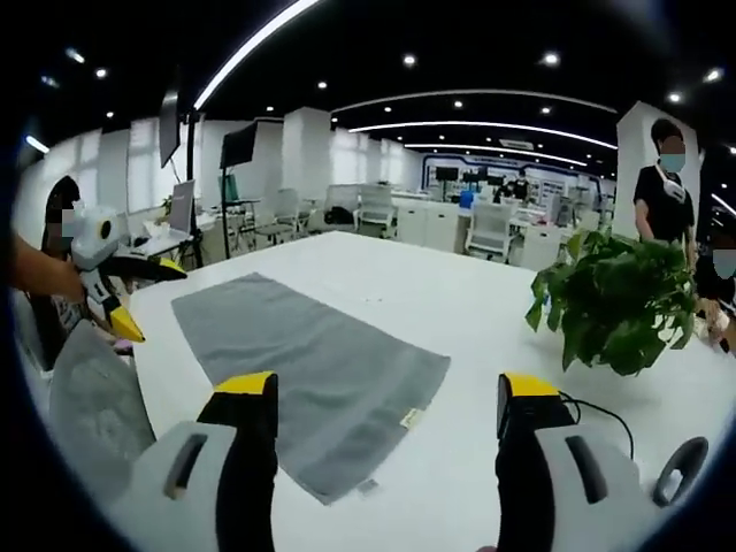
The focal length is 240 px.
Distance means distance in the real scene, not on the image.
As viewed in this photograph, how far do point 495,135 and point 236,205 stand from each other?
6.06m

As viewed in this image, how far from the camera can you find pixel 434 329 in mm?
532

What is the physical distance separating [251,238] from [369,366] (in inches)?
146.91

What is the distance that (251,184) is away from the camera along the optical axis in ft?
14.18

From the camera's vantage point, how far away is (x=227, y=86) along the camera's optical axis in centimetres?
258.0

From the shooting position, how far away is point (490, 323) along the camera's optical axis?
1.806ft

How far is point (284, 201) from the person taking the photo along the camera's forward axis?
3.51 meters

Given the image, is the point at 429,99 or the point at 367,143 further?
the point at 367,143

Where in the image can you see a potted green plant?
[610, 305]

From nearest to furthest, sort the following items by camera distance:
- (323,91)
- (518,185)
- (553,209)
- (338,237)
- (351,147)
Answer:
(338,237)
(553,209)
(323,91)
(518,185)
(351,147)

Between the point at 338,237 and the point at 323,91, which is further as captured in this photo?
the point at 323,91

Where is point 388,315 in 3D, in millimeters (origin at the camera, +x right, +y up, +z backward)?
(19, -113, -584)

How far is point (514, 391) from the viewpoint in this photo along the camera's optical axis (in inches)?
3.23

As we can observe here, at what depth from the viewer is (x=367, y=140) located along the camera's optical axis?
6.00m

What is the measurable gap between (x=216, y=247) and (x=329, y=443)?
3.21 metres

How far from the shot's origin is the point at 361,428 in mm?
291

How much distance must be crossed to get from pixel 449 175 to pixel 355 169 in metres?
2.41

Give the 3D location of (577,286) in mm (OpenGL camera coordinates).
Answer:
(348, -32, -325)
